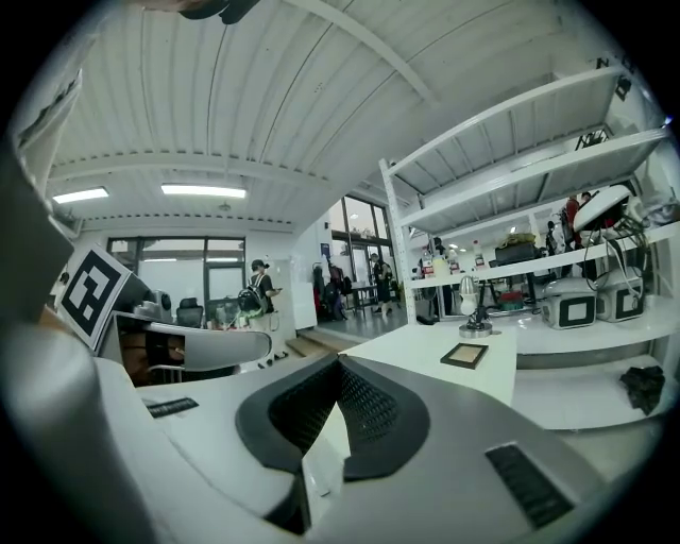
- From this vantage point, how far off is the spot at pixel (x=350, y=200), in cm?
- The camera is 573.9cm from the spot at pixel (x=350, y=200).
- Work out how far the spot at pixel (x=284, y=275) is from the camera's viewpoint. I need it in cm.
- It's roughly 331.2cm from the lens.
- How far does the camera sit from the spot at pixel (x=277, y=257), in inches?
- Its depth is about 144.9in.
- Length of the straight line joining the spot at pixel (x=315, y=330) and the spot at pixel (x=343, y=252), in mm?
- My estimate is 2671mm.
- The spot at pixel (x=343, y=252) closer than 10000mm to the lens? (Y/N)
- Y.
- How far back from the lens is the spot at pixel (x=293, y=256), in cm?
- 379.7cm.
